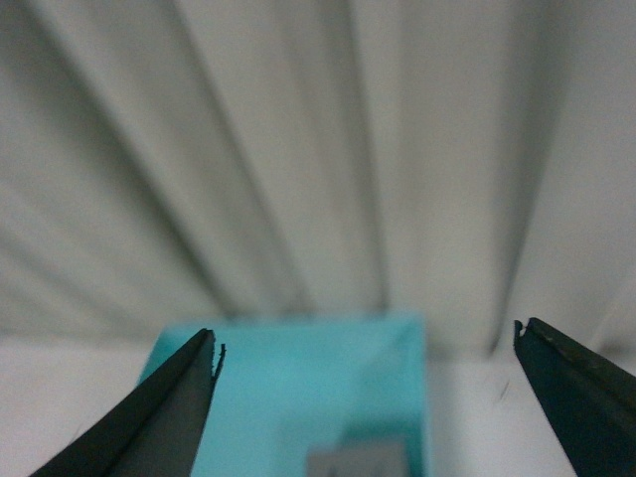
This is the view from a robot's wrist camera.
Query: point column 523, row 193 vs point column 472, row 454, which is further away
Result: Point column 472, row 454
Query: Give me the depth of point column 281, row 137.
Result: 10.5 inches
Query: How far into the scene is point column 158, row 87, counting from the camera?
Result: 10.2 inches
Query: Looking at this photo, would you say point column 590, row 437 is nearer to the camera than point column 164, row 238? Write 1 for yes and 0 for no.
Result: 1
